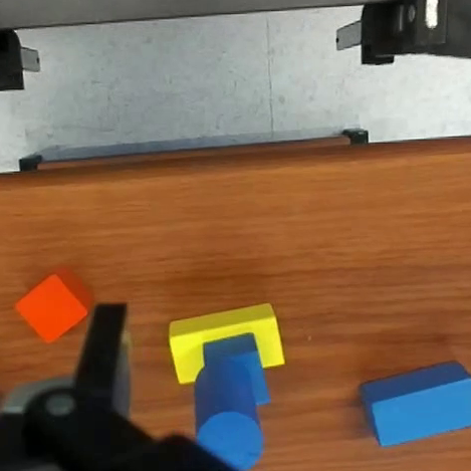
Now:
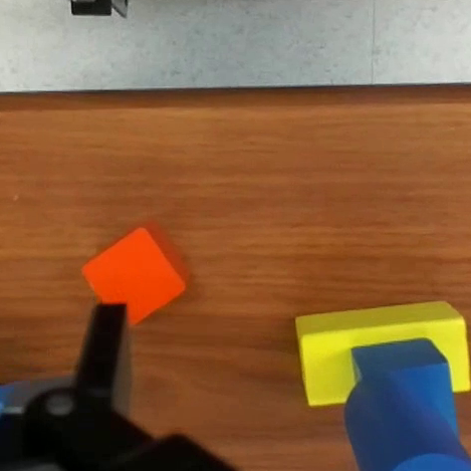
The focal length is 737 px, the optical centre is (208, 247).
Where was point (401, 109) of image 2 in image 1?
[228, 176]
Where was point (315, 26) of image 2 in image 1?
[216, 33]
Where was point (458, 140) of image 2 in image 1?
[268, 193]
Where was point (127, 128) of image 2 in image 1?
[38, 200]
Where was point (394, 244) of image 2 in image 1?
[232, 267]
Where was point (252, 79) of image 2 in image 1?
[164, 84]
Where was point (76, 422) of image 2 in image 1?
on the gripper
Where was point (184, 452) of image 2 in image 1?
on the gripper
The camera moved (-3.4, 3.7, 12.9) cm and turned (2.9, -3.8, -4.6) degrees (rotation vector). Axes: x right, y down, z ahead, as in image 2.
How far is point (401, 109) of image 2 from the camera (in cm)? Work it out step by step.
In image 1: (228, 176)
Lens distortion: small
Corrected for the turn = (228, 176) rotated by (-2.9, 3.8, 4.6) degrees = (281, 217)
Shift in x = 281 - 401 = -120 px
Pixels from centre = 281 - 208 = 73 px
Depth = (focal length × move right - pixels from centre × move ahead) / shift = (737 × (-3.4) - 73 × 12.9) / (-120) = (-2505.8 - 941.7) / (-120) = -3447.5 / (-120) = 28.7 cm
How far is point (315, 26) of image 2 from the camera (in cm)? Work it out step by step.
In image 1: (216, 33)
Lens distortion: small
Corrected for the turn = (216, 33) rotated by (-2.9, 3.8, 4.6) degrees = (280, 75)
Shift in y = 75 - 26 = 49 px
Pixels from centre = 75 - 247 = -172 px
Depth = (focal length × move down - pixels from centre × move ahead) / shift = (737 × 3.7 - (-172) × 12.9) / 49 = (2726.9 - (-2218.8)) / 49 = 4945.7 / 49 = 100.9 cm
